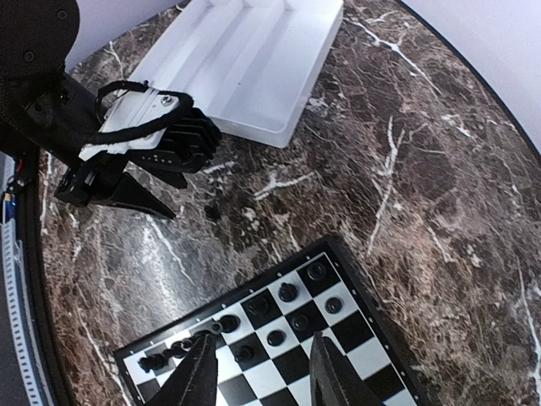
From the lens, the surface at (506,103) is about 29cm away.
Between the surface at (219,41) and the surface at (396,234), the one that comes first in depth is the surface at (396,234).
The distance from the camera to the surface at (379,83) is 34cm.
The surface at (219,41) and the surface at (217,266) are 35cm apart.
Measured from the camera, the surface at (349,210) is 29cm away.
